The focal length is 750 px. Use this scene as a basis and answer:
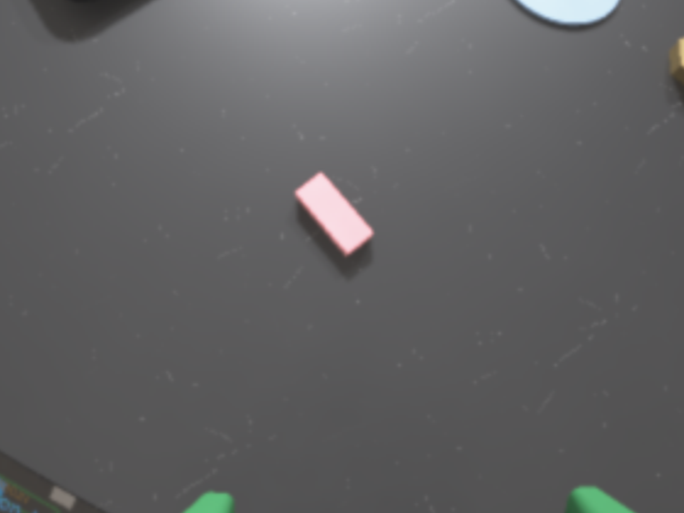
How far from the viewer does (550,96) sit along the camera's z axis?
45.8 cm

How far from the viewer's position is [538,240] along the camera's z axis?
1.435 ft

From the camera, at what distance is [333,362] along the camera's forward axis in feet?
1.369

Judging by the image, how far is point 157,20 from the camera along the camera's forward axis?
18.04 inches

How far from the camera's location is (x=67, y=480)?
396 millimetres

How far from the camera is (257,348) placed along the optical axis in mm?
417

